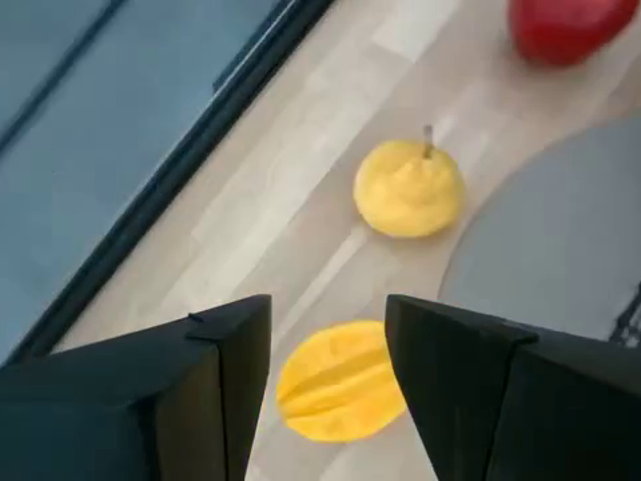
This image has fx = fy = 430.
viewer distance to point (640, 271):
12 inches
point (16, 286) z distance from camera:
54 inches
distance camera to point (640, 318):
12 inches
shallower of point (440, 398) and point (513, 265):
point (440, 398)
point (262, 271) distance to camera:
15 inches
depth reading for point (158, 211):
15 inches
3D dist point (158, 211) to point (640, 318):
15 inches
